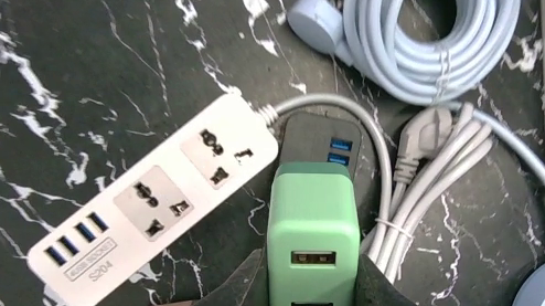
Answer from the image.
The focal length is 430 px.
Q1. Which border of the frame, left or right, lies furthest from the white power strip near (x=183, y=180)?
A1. Right.

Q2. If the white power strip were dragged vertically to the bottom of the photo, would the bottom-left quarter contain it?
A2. Yes.

